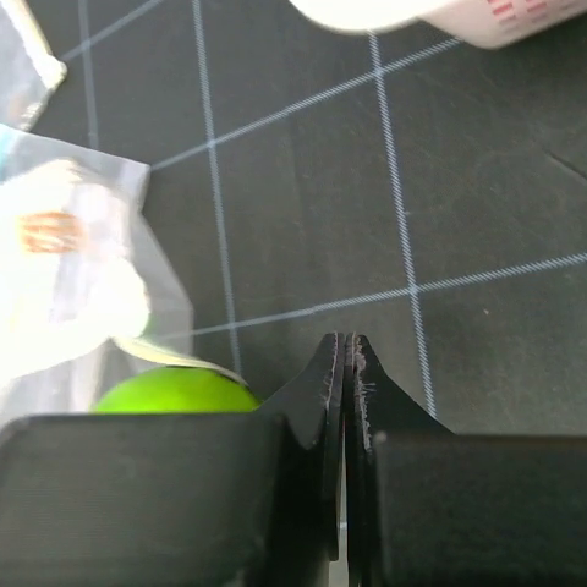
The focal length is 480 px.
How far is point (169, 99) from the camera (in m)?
0.296
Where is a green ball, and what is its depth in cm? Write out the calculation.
Pixel: (185, 390)
Endpoints: (111, 390), (247, 390)
Size in the image = 247 - 111 = 136 px
Actual size ≈ 5.5 cm
Depth = focal length · actual size / size in the image = 480 · 5.5 / 136 = 19.4 cm
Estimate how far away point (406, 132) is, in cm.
22.4
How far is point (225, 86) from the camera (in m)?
0.276
